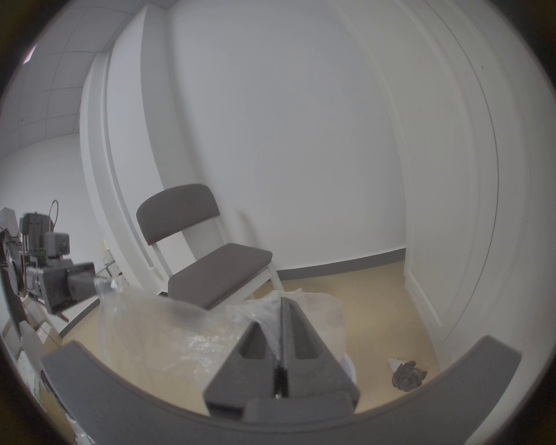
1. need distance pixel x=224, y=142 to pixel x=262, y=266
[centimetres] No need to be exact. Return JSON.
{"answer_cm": 72}
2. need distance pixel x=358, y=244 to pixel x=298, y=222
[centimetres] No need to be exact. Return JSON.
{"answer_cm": 38}
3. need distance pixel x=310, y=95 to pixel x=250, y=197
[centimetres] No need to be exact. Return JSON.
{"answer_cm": 64}
